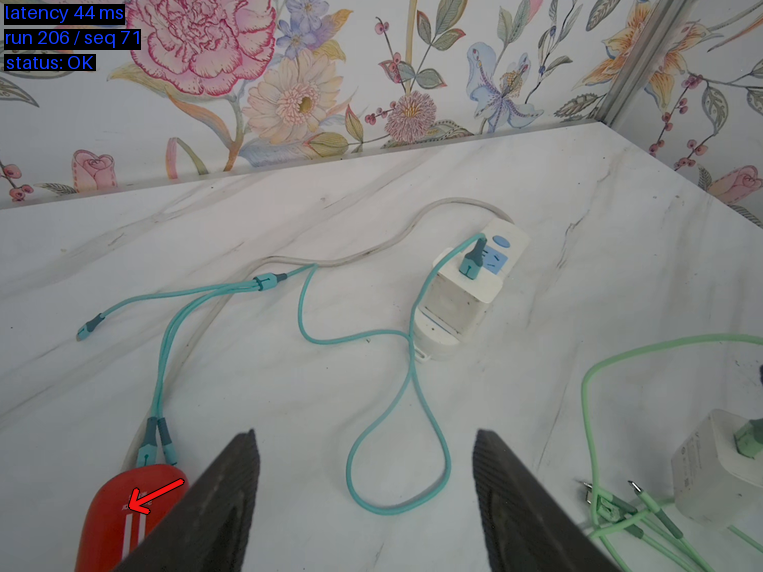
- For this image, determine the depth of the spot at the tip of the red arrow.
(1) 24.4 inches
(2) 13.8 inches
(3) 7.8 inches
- (3) 7.8 inches
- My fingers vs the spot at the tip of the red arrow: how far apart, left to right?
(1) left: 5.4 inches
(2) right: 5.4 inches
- (1) left: 5.4 inches
